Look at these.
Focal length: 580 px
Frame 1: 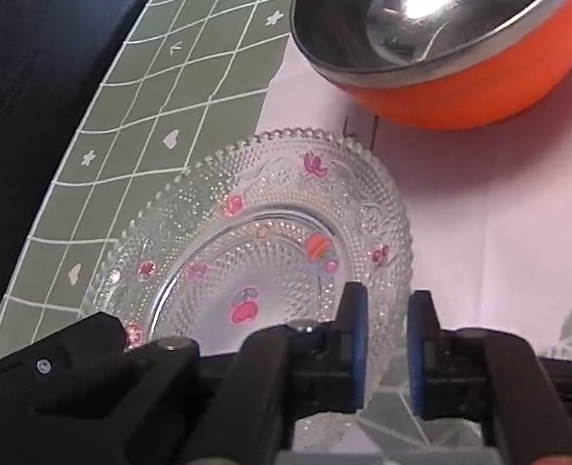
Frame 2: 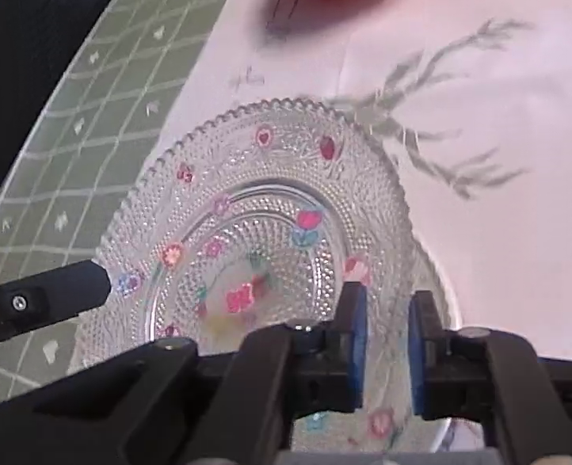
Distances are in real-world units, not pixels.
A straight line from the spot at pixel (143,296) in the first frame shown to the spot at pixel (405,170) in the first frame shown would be 120 mm long.
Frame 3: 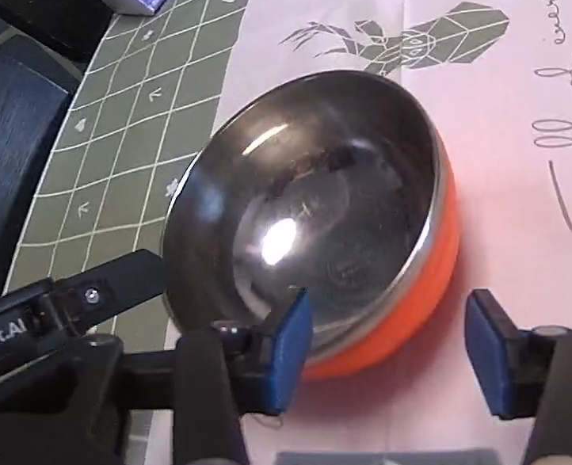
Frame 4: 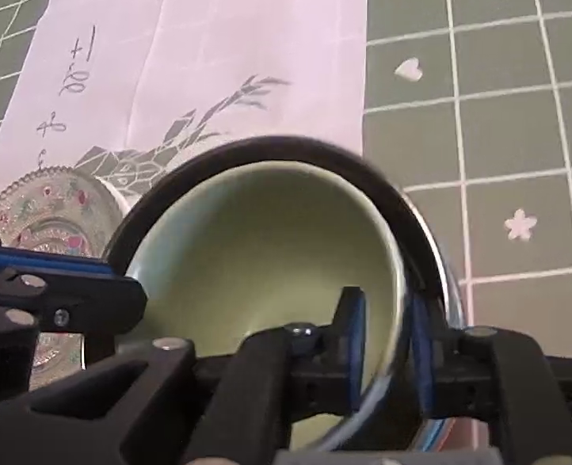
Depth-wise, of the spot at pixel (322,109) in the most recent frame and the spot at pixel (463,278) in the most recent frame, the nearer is the spot at pixel (463,278) in the most recent frame.
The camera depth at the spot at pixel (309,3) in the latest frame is 345 mm.
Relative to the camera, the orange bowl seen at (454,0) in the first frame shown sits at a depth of 230 mm.
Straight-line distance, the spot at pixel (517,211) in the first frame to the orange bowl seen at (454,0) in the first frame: 95 mm.
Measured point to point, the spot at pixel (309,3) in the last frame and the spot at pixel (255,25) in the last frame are 37 mm apart.
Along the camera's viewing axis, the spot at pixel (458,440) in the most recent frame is 203 mm out.
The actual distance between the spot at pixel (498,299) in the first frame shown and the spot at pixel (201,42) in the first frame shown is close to 308 mm.
